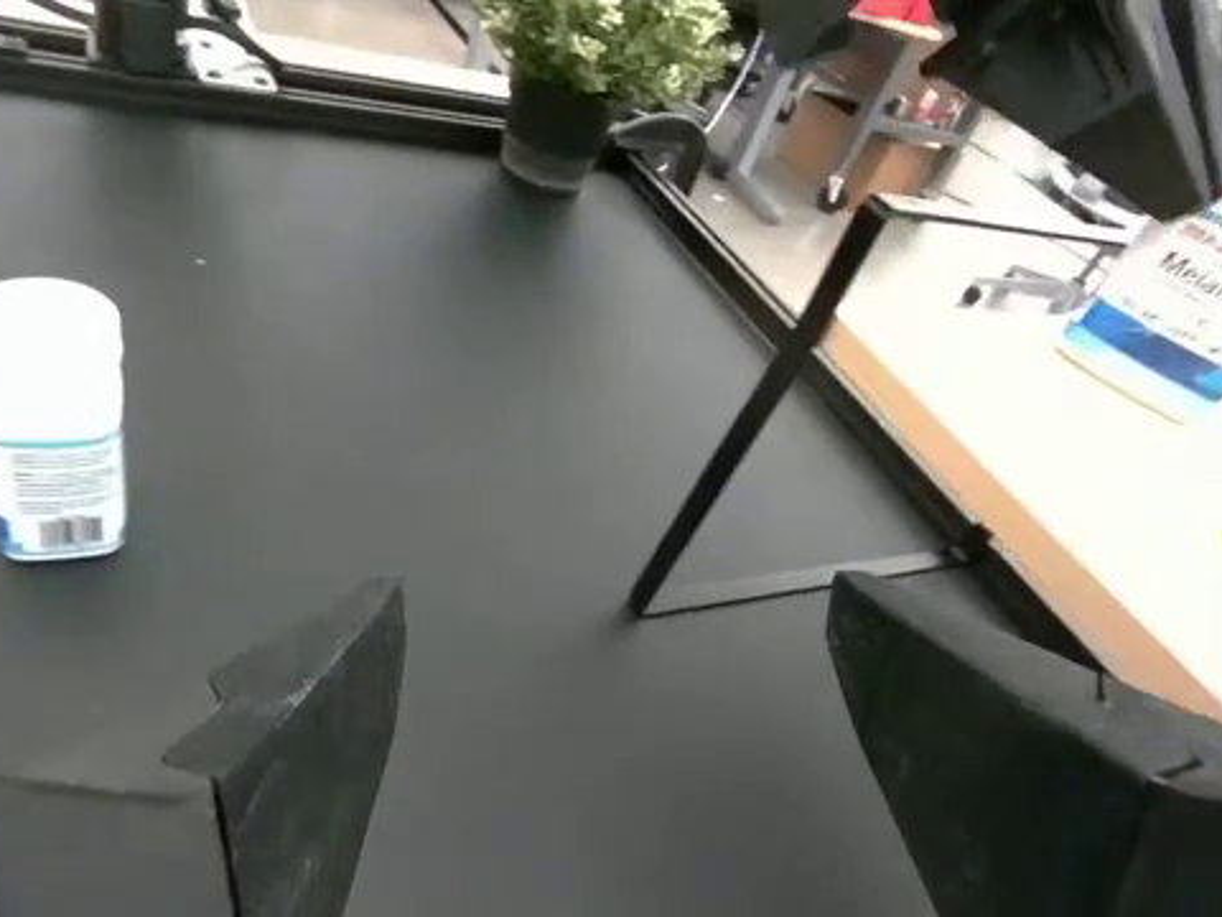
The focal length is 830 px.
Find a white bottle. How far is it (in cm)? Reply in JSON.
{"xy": [42, 345], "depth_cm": 23.2}
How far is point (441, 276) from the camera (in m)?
0.484
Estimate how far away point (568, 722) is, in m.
0.290
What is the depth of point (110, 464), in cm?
26.1
